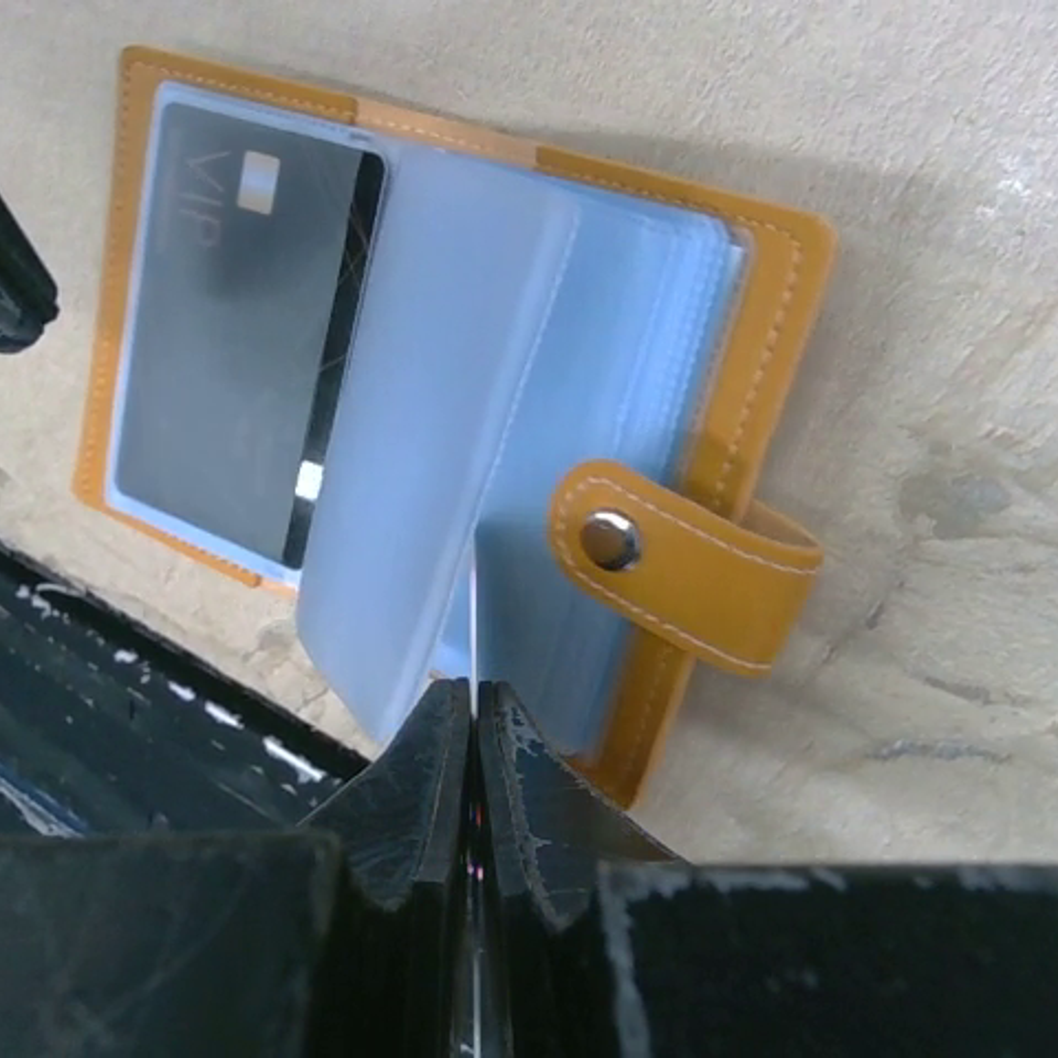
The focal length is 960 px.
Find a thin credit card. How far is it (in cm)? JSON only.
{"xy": [267, 192], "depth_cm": 18.6}
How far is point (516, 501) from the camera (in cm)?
15.7
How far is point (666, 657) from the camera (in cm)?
15.8
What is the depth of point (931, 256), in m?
0.147
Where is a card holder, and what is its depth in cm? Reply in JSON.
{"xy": [591, 292], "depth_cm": 14.6}
